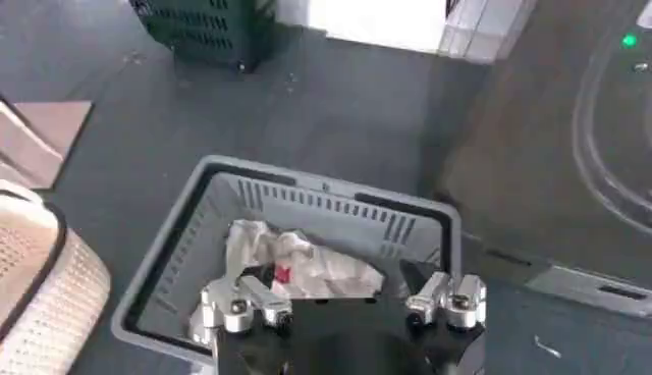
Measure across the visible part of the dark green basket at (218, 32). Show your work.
Actual size ~ 34.7 cm
Edges: (151, 35), (272, 35)
Apparent size = 272 - 151 = 121 px
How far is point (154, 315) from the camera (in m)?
0.458
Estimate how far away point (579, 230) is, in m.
0.506
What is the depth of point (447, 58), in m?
1.063
